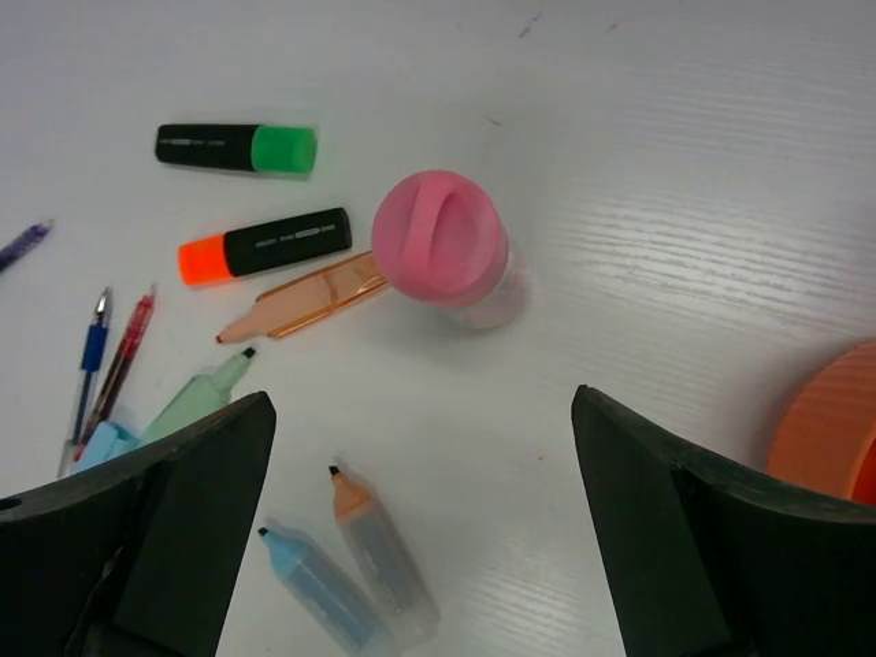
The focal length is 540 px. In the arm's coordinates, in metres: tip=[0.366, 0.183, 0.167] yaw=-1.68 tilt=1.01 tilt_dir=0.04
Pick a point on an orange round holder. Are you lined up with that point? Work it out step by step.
Orange round holder: at (823, 452)
Where the gripper would land if lowered vertically: (492, 398)
Error right in the image ≈ 0.126 m
Error up in the image ≈ -0.019 m
Image right, in the arm's axes = (cos(yaw), sin(yaw)) = (cos(-1.68), sin(-1.68)) = (-0.109, -0.994)
Image up, in the arm's axes = (-sin(yaw), cos(yaw)) = (0.994, -0.109)
Move = error right × image right + error up × image up = 0.126 × (-0.109, -0.994) + (-0.019) × (0.994, -0.109) = (-0.033, -0.123) m
Goal = tip + move = (0.366, 0.183) + (-0.033, -0.123) = (0.333, 0.060) m
Length of the move = √((-0.033)² + (-0.123)²) = 0.127 m
Lined up (within 0.02 m)? 0.127 ≥ 0.02, so no
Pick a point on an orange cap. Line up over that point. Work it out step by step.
Orange cap: at (201, 259)
Where the gripper would land if lowered vertically: (492, 398)
Error right in the image ≈ -0.164 m
Error up in the image ≈ 0.081 m
Image right, in the arm's axes = (cos(yaw), sin(yaw)) = (cos(-1.68), sin(-1.68)) = (-0.109, -0.994)
Image up, in the arm's axes = (-sin(yaw), cos(yaw)) = (0.994, -0.109)
Move = error right × image right + error up × image up = -0.164 × (-0.109, -0.994) + 0.081 × (0.994, -0.109) = (0.098, 0.154) m
Goal = tip + move = (0.366, 0.183) + (0.098, 0.154) = (0.464, 0.337) m
Length of the move = √(0.098² + 0.154²) = 0.183 m
Lined up before the move (within 0.02 m)? 0.183 ≥ 0.02, so no
